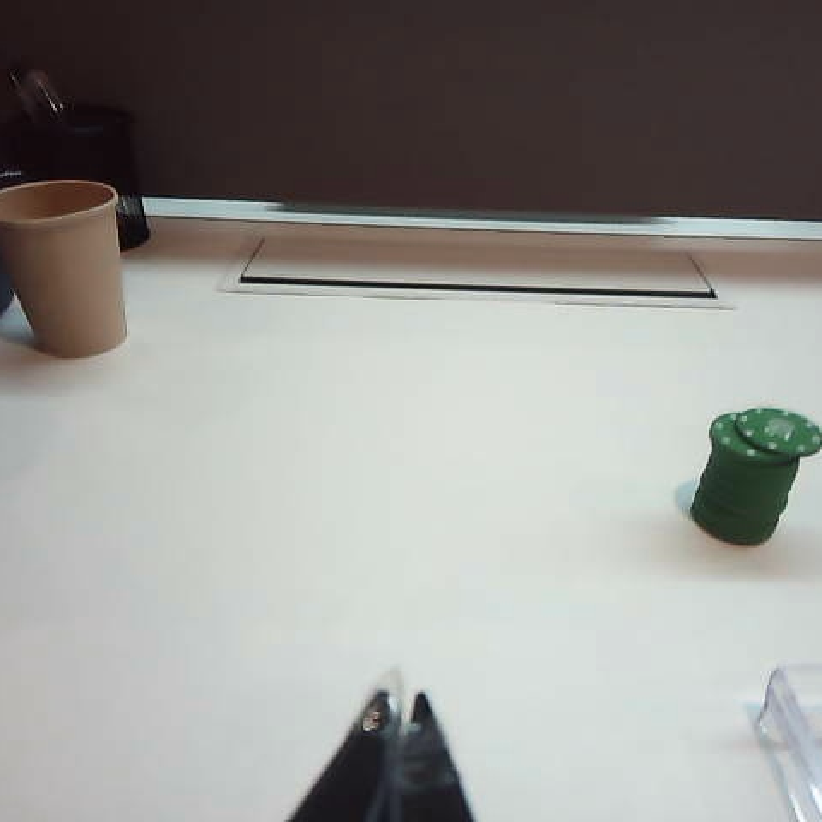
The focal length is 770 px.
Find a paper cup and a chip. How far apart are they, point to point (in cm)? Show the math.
Paper cup: pixel (60, 264), depth ~ 45.5 cm
Chip: pixel (778, 432), depth ~ 35.4 cm
Gap across the image ~ 39.1 cm
Depth gap = 45.5 - 35.4 = 10.1 cm
Straight-line distance = sqrt(gap across the image**2 + depth gap**2) = sqrt(39.1**2 + 10.1**2) = 40.4 cm
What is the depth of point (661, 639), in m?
0.32
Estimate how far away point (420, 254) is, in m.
0.66
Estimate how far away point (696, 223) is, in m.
0.74
